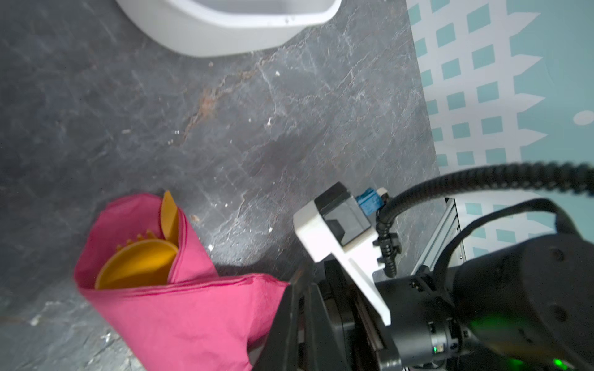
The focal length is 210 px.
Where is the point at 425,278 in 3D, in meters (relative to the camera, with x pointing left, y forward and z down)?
(-0.107, 0.179, 0.079)

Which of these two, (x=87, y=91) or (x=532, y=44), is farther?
(x=532, y=44)

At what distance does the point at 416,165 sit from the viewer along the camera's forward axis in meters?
0.391

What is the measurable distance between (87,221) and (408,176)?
1.322 ft

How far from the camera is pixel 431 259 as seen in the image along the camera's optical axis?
414mm

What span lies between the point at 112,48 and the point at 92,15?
18 millimetres

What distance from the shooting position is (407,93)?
1.243 ft

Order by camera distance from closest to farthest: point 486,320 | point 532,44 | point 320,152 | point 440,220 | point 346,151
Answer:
point 486,320 < point 320,152 < point 346,151 < point 532,44 < point 440,220

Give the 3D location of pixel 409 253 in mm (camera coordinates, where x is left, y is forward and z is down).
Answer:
(-189, 361, 121)

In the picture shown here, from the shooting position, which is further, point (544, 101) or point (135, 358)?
point (544, 101)

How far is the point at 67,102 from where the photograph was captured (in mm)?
117

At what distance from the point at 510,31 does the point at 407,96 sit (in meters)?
0.181

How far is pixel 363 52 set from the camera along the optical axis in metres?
0.298

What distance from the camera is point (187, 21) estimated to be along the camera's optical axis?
0.354ft

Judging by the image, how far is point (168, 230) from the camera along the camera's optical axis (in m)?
0.137

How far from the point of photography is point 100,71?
0.125 meters

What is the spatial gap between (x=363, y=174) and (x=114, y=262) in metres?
0.260

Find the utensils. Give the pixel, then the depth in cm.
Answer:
(138,266), 12.1 cm
